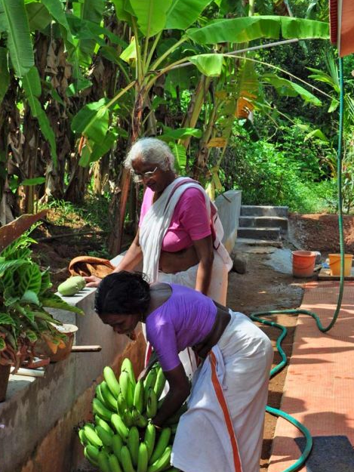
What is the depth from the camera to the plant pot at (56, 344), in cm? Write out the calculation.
Edge pixels: (73, 324), (42, 358)
Real size across the line of sight ≈ 27.6 cm
Size in pixels = √((73 − 42)² + (358 − 324)²) = 46 px
Focal length ≈ 800 px
Distance = focal length × real size / size in pixels = 800 × 27.6 / 46 = 480.0 cm
